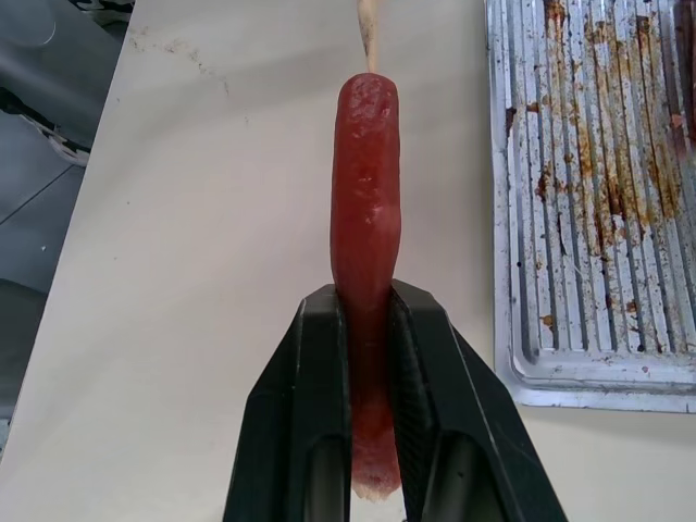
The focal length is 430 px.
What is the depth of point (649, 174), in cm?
20.3
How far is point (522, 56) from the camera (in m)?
0.210
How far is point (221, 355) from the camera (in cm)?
17.5
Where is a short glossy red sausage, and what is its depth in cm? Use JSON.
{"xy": [365, 206], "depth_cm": 8.3}
